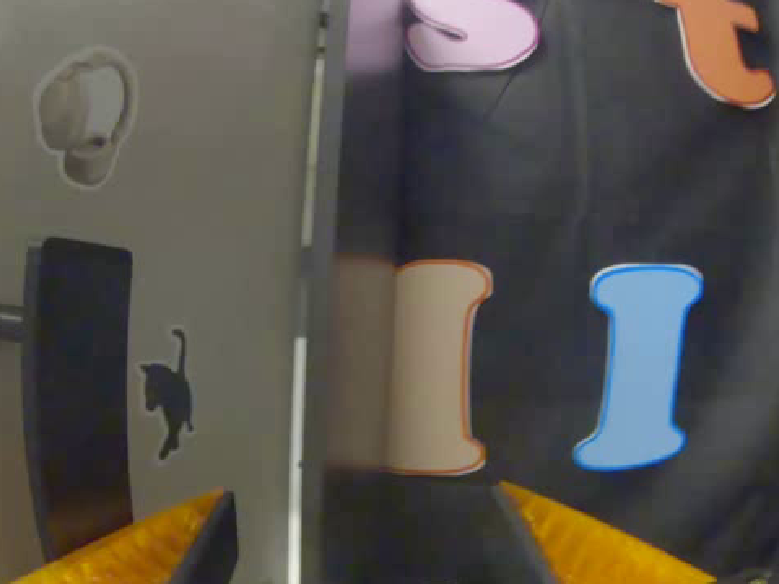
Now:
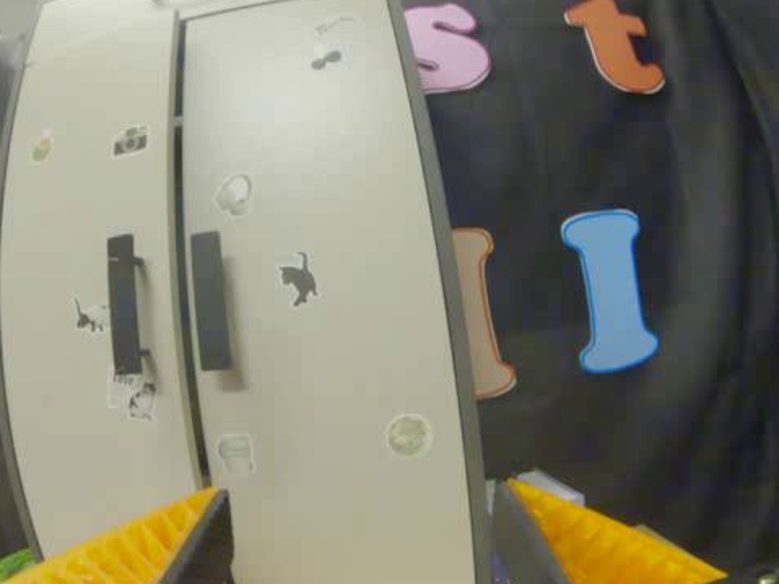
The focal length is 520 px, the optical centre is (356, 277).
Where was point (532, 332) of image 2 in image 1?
[519, 407]
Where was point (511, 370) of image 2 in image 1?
[481, 449]
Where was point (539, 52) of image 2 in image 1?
[608, 34]
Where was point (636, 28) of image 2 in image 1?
[746, 20]
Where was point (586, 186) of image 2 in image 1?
[640, 224]
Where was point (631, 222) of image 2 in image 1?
[692, 282]
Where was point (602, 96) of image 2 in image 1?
[687, 105]
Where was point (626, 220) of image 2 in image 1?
[685, 279]
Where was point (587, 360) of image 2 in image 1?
[585, 453]
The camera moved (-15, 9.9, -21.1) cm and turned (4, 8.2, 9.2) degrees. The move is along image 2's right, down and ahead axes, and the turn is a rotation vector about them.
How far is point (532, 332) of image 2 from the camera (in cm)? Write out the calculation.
In image 1: (519, 407)
Lens distortion: too large to triangulate
Estimated depth ≈ 84.2 cm
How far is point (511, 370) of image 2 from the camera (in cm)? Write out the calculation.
In image 1: (481, 449)
Lens distortion: too large to triangulate
Estimated depth ≈ 84.0 cm
